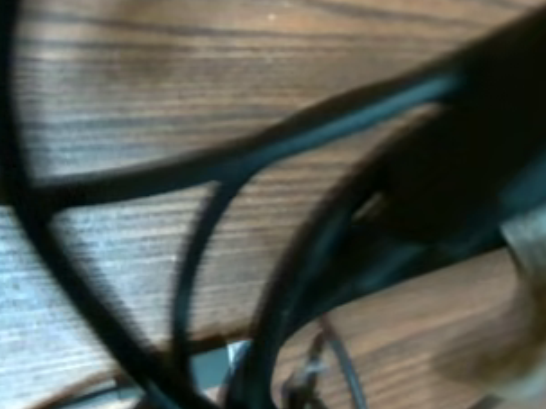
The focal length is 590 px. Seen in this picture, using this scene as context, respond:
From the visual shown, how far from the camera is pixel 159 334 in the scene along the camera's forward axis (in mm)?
183

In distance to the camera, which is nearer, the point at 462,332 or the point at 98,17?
the point at 98,17

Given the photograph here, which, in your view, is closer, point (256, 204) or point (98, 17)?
point (98, 17)

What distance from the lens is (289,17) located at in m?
0.149

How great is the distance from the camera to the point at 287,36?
0.151 meters

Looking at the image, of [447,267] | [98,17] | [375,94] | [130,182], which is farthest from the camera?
[447,267]

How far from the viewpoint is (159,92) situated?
143 millimetres

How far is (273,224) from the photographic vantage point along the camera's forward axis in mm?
180

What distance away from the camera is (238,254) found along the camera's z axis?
18.0cm

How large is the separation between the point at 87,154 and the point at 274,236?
0.065 meters

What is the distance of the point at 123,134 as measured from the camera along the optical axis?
5.70 inches

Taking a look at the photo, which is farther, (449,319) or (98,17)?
(449,319)

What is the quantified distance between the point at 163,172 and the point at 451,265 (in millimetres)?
126

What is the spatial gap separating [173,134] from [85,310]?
59mm

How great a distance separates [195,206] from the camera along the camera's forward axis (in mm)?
164

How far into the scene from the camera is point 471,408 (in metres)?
0.292

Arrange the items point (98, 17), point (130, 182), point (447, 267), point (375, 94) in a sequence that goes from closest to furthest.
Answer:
1. point (98, 17)
2. point (130, 182)
3. point (375, 94)
4. point (447, 267)

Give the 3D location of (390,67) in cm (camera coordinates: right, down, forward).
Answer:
(3.3, -3.9, 17.0)

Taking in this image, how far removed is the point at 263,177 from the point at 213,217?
1.9 cm

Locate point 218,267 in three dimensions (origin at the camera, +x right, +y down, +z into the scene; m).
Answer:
(-0.017, 0.019, 0.179)

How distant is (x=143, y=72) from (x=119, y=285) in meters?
0.063

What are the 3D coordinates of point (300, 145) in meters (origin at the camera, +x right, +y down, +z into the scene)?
(0.007, -0.017, 0.169)

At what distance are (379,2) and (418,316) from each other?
5.07 inches
